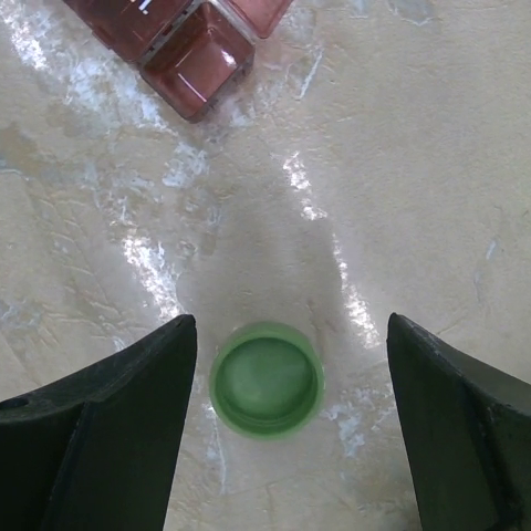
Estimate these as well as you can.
As the wrist camera sees it, which direction, left or right, takes the gripper away from contact with the maroon lid at [127, 24]? -> Right
Suppose a detector swapped the horizontal pixel positions of the green lid at [268, 371] and the maroon lid at [127, 24], with x growing rightward. Would the x-value it gives the maroon lid at [127, 24] be too large or too small? -> Too large
